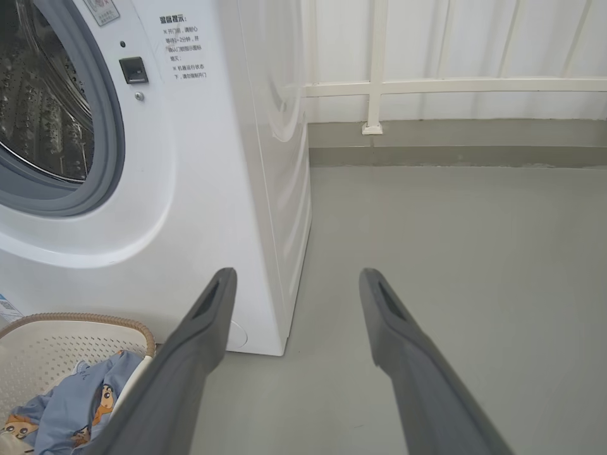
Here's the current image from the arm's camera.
- What's the depth of the white railed wall at x=485, y=85 in this frame? Answer in a sentence.
- The white railed wall at x=485, y=85 appears at a camera distance of 95.1 cm.
- From where this photo was taken, how far away is point x=168, y=407? Answer in a sentence.
- Point x=168, y=407 lies at roughly 6.0 cm from the camera.
- Is point x=368, y=251 less than 90 cm from the camera? (Y/N)
- Y.
- Which has more distance from the camera: point x=565, y=235 or point x=234, y=25? Answer in a sentence.
- Between point x=234, y=25 and point x=565, y=235, the one lying at greater depth is point x=565, y=235.
- Need depth of point x=82, y=275 from the camera. Answer in a sentence.
- Measured from the camera, point x=82, y=275 is 44.0 cm away.
